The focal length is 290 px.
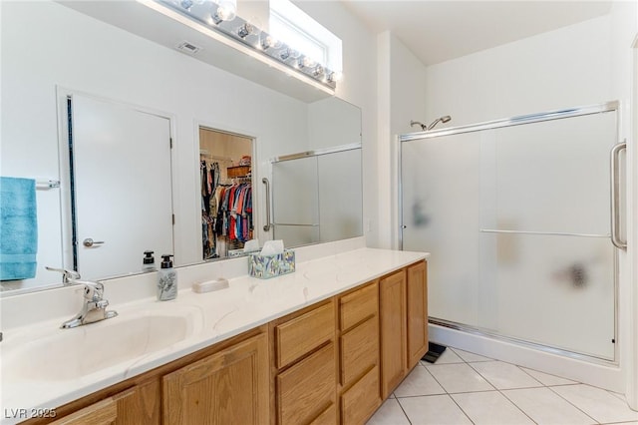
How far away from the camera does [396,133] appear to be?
2643 mm

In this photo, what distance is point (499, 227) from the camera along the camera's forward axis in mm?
2281

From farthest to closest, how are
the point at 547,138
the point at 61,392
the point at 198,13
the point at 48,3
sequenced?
the point at 547,138
the point at 198,13
the point at 48,3
the point at 61,392

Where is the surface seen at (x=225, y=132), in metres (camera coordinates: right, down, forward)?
(-0.47, -0.40, 1.46)

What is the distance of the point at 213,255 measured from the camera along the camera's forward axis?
140 centimetres

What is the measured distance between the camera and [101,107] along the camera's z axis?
1.07 meters

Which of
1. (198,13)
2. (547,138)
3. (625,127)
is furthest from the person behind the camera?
(547,138)

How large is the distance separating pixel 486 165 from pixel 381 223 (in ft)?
3.19

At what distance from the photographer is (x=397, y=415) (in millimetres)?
1658

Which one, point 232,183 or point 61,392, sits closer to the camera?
point 61,392

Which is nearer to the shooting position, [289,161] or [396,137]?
[289,161]

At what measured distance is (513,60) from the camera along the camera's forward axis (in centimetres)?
274

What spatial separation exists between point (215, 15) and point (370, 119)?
1.48 metres

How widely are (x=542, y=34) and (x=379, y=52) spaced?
1463 millimetres

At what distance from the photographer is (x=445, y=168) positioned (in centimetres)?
252

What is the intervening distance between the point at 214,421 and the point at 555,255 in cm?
236

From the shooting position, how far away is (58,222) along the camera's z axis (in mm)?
978

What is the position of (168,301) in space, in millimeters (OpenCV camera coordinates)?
(-581, 346, 1128)

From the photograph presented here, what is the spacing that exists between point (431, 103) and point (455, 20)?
0.90m

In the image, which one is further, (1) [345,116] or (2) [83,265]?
(1) [345,116]

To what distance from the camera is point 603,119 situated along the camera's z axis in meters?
1.87

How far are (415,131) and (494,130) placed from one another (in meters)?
0.84

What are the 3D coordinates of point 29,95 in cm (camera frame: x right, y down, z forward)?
(-91, -37, 91)
